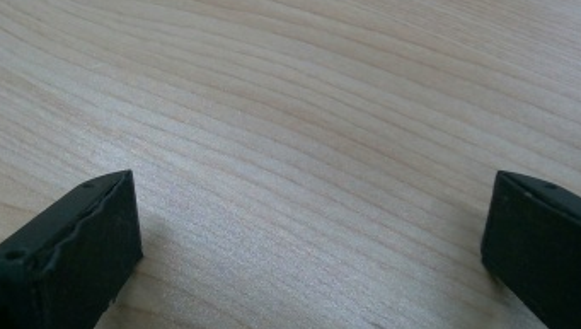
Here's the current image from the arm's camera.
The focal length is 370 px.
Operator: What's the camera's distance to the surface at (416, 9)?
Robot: approximately 13.7 centimeters
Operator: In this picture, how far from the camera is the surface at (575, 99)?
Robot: approximately 12.0 centimeters
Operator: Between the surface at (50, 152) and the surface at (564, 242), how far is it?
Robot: approximately 12.6 centimeters
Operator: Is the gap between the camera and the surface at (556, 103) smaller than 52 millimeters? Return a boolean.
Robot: false
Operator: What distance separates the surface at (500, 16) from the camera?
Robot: approximately 13.6 centimeters
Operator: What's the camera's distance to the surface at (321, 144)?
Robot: approximately 11.0 centimeters
